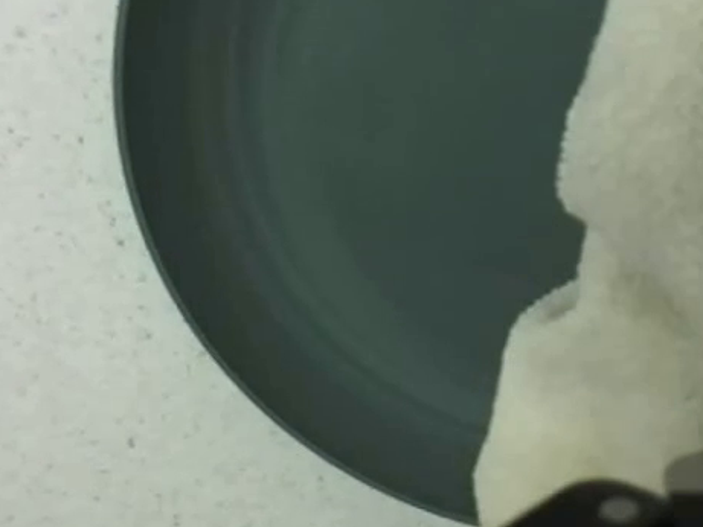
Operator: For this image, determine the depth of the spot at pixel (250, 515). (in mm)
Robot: 410 mm.
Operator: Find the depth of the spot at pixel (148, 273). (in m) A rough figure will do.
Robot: 0.37 m.
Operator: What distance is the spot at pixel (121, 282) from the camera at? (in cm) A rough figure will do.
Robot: 37 cm.
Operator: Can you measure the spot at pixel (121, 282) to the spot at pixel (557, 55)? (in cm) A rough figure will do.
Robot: 16 cm.
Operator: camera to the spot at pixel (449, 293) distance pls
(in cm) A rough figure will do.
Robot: 35 cm.
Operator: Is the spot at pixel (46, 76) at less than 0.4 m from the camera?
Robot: Yes.
